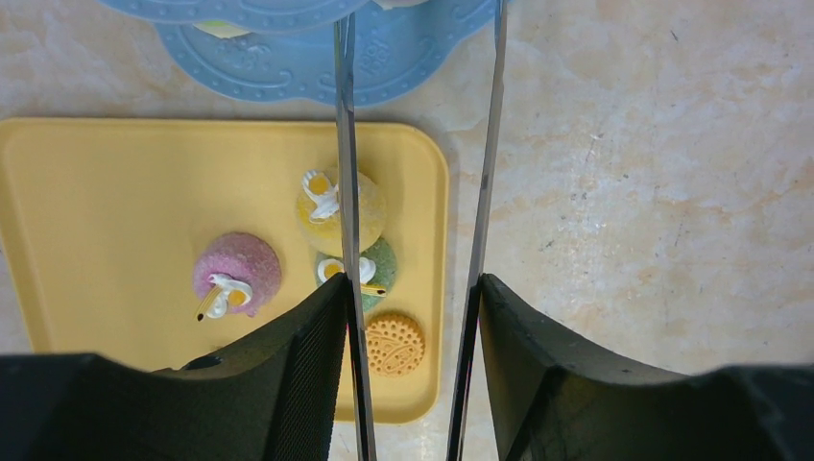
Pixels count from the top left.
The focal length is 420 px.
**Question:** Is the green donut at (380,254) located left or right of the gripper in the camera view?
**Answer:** left

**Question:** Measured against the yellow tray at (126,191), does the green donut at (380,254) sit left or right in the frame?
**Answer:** right

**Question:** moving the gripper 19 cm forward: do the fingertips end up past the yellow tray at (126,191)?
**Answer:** yes

